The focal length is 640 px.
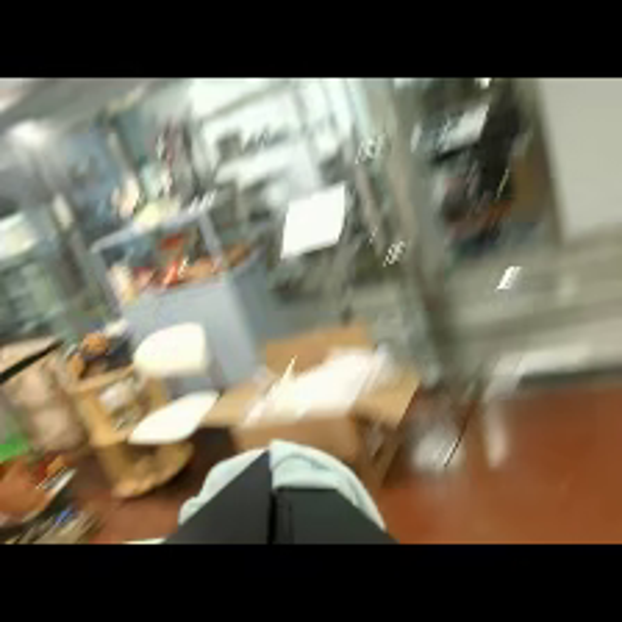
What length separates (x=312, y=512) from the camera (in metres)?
0.15

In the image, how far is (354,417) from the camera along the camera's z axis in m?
1.24

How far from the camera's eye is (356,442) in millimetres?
1248

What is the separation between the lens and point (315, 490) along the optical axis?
0.518 feet
